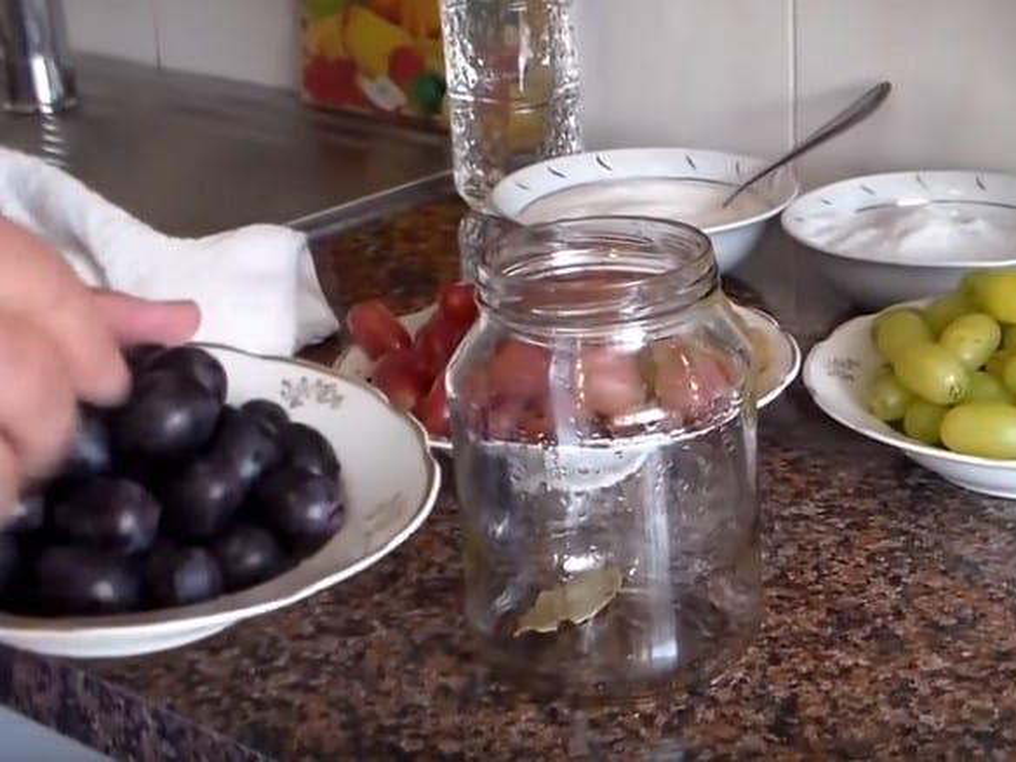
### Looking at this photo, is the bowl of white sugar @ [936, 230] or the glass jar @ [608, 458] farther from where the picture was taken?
the bowl of white sugar

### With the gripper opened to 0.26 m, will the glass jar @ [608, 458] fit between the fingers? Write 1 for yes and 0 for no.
1

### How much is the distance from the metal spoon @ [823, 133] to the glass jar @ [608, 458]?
0.36 m

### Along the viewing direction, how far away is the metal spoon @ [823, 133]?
1.36 m

